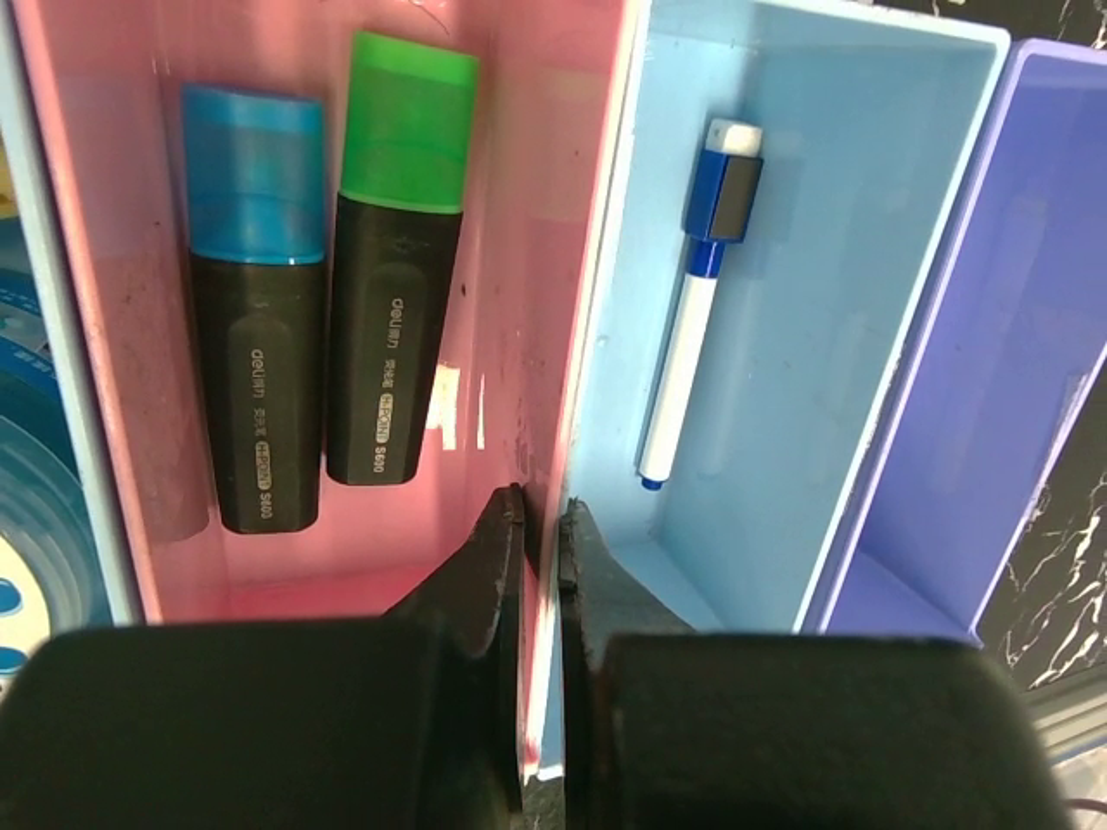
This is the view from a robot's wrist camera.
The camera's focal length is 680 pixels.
Input: Any idea how wide the green-capped marker at (412, 94) is?
A. 26 millimeters
B. 48 millimeters
C. 14 millimeters
D. 89 millimeters
Output: A
Input: real length of the green-capped marker at (412, 94)?
A. 150 millimeters
B. 102 millimeters
Output: B
Input: how far away is the light blue bin at (867, 95) from the green-capped marker at (412, 94)
A. 105 millimeters
B. 175 millimeters
Output: A
Input: What's the range from the camera to the green-capped marker at (412, 94)?
A. 135 millimeters
B. 72 millimeters
Output: A
